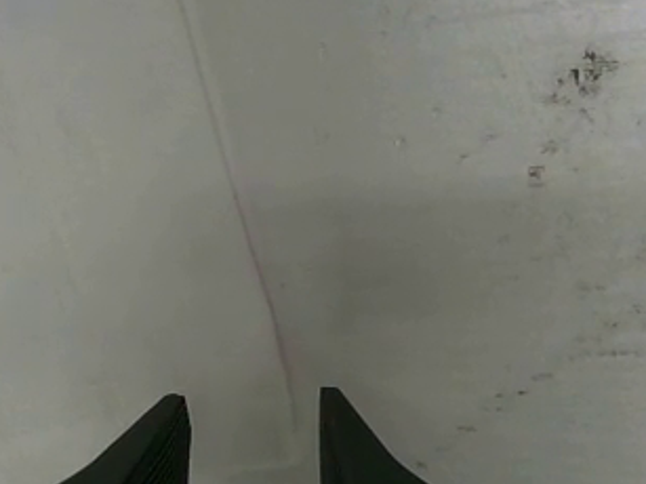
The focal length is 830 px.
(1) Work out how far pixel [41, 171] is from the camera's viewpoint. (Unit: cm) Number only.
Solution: 17.3
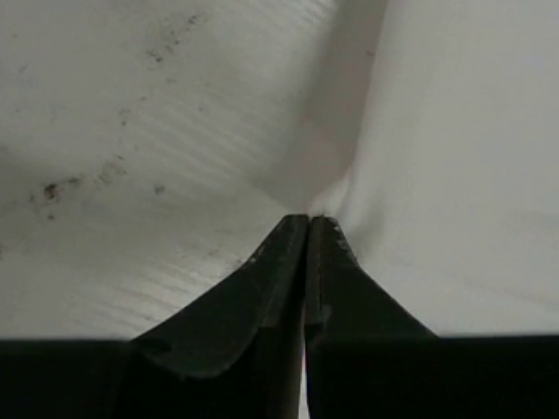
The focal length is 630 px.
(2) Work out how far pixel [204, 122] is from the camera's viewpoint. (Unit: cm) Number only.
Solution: 16.8
